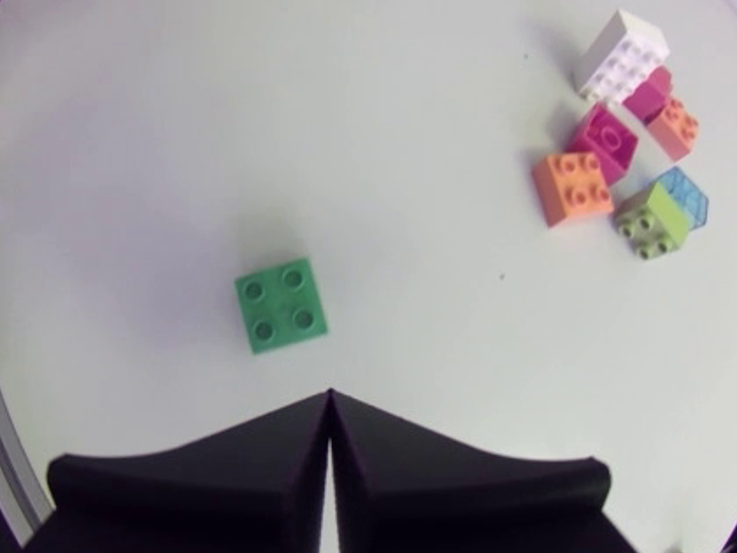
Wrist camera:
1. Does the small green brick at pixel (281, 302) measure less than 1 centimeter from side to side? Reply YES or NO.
NO
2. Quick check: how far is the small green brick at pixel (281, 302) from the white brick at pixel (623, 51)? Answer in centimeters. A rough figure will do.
21 centimeters
